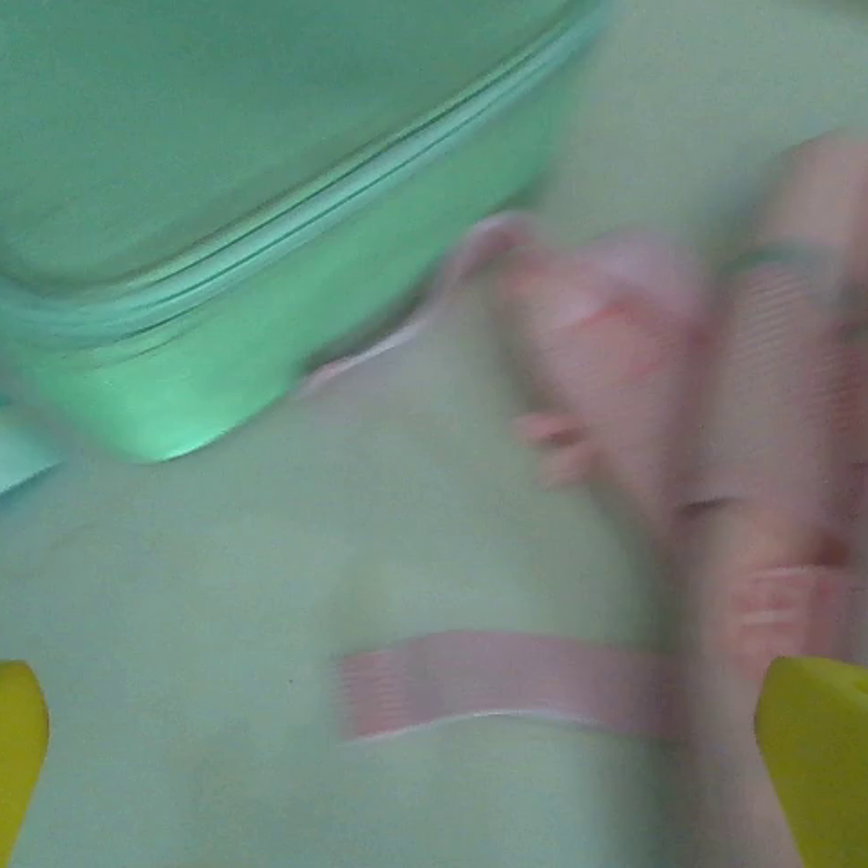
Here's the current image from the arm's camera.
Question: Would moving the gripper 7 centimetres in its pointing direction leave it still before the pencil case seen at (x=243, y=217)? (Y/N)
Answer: Y

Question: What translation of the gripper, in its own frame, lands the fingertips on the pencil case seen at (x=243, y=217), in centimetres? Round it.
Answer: left 4 / up 4 / forward 11

